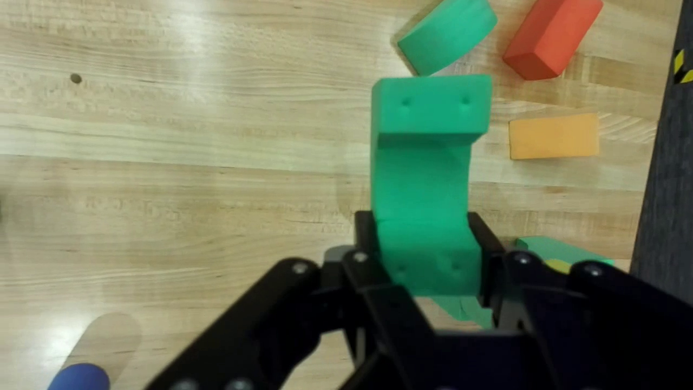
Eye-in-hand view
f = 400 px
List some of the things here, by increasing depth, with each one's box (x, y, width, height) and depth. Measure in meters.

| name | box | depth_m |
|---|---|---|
| green curved block | [371, 75, 121, 221] | 0.138 |
| green curved block | [398, 0, 100, 76] | 0.297 |
| yellow block | [545, 258, 26, 16] | 0.301 |
| orange rectangular block | [503, 0, 100, 80] | 0.326 |
| orange rectangular block | [509, 113, 90, 47] | 0.348 |
| green block | [516, 236, 98, 29] | 0.366 |

